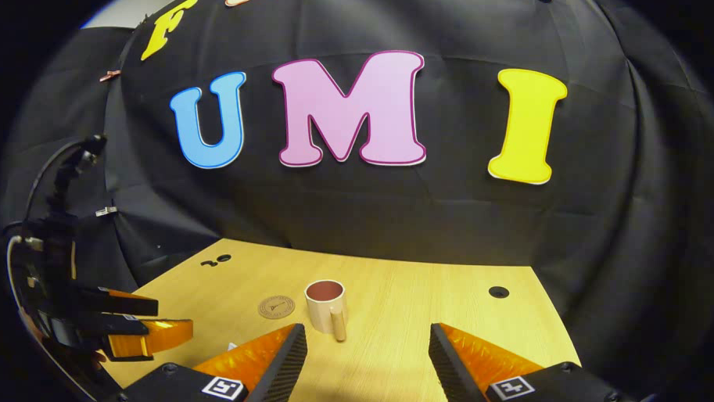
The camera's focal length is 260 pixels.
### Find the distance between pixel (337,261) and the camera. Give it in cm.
68.4 cm.

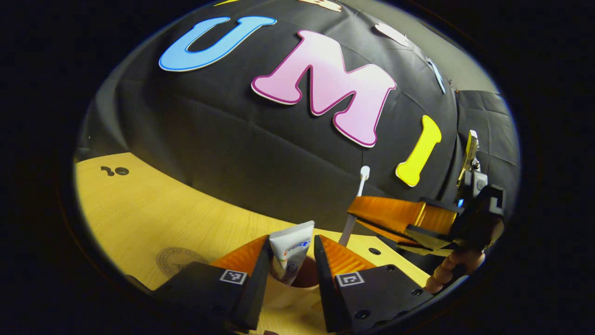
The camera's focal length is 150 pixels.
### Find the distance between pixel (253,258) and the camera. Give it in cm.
8.7 cm.

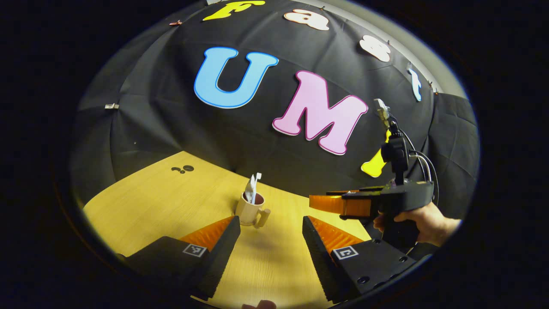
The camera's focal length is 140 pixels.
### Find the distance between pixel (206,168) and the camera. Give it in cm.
63.6 cm.

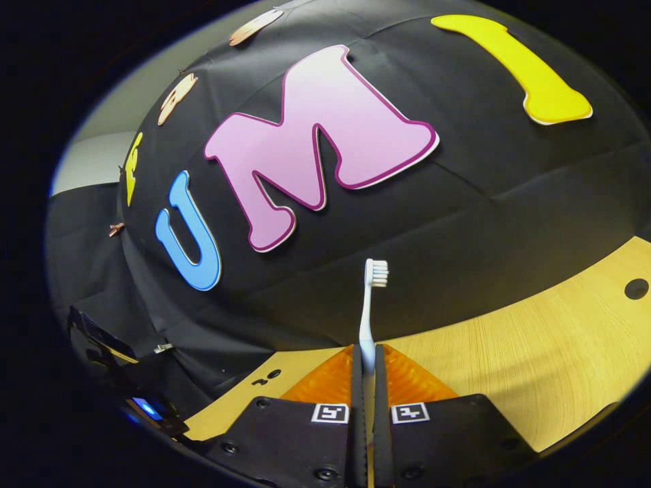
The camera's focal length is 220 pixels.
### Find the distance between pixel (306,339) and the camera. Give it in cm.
51.0 cm.

